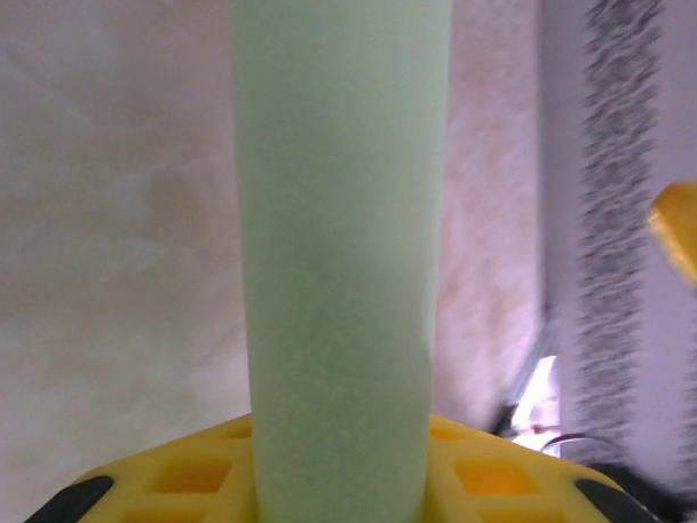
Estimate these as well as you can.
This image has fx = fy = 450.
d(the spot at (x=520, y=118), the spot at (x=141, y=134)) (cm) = 41.2
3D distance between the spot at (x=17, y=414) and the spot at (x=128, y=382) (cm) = 3.0
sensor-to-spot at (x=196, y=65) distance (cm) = 14.9
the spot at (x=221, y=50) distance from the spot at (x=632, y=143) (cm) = 53.2
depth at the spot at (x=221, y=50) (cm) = 15.7
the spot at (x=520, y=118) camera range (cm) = 45.6
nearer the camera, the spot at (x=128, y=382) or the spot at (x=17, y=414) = spot at (x=17, y=414)
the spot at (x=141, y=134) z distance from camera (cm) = 13.5
